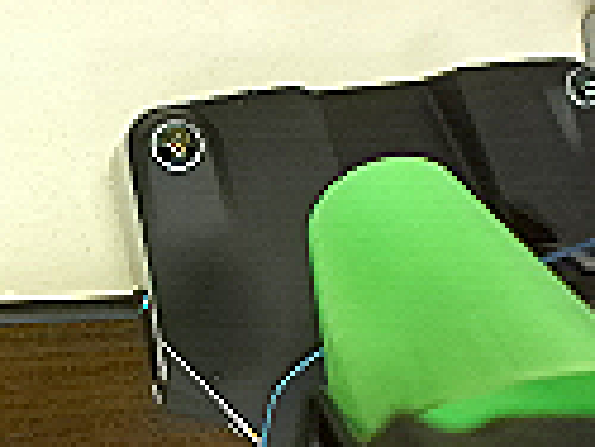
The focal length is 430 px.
Relative to the camera, pixel [454, 420] sits at a depth of 11.2 cm.
Relative to the camera, the small green cup near [445, 311] sits at a depth of 12.7 cm.
Relative to the camera, pixel [468, 335] sits at a depth of 11.9 cm.
Relative to the camera, pixel [192, 349] sits at a depth of 39.5 cm.
Relative to the camera, pixel [492, 330] sits at a depth of 11.8 cm.
Relative to the camera, pixel [354, 325] sits at a depth of 13.4 cm.
The vector from pixel [354, 325] to the small green cup near [445, 311] has a length of 2.6 cm.
